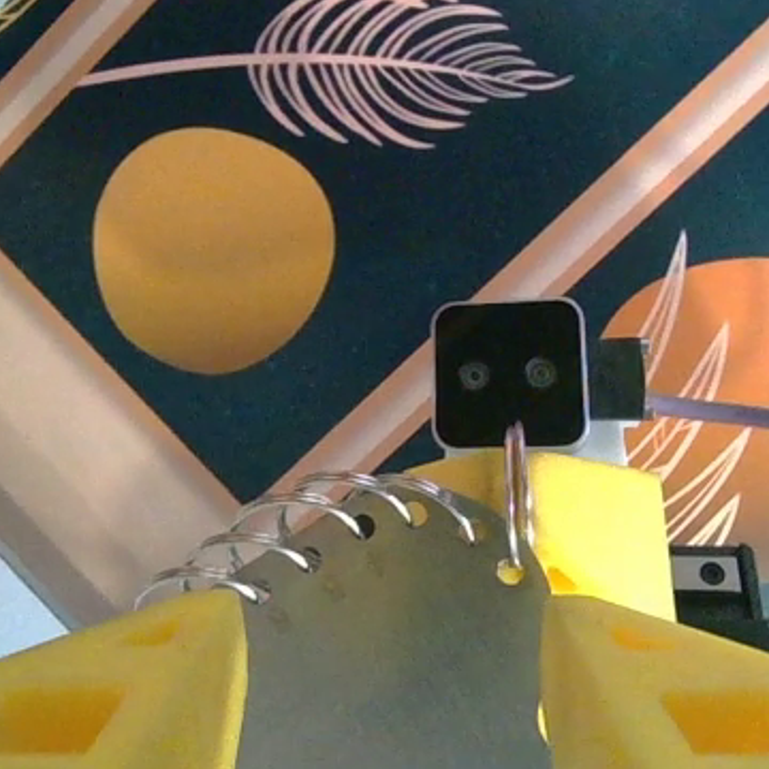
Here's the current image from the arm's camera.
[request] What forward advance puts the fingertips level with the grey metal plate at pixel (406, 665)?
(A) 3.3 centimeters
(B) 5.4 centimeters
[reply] (A)
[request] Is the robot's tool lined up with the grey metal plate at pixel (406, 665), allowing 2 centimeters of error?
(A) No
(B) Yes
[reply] (A)
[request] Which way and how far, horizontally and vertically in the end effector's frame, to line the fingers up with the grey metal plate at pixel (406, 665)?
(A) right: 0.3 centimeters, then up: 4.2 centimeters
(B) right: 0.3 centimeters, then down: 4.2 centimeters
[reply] (B)
